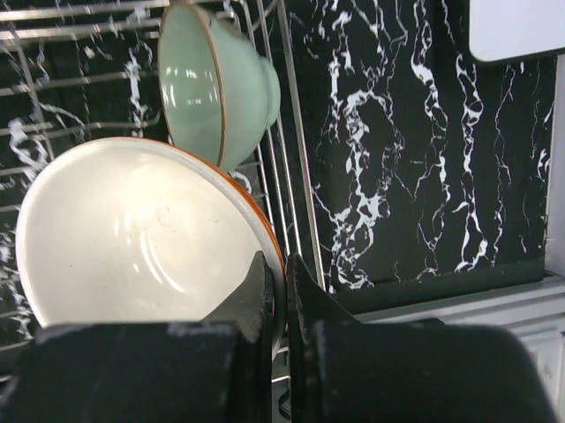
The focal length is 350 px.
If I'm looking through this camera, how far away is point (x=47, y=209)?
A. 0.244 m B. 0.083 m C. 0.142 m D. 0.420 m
C.

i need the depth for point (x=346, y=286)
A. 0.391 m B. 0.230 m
A.

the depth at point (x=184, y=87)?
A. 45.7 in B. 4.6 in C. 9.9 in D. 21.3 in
C.

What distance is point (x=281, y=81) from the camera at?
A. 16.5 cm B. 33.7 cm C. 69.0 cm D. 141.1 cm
B.

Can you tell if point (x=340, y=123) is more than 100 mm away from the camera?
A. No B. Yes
B.

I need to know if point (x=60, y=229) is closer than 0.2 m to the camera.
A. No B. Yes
B.

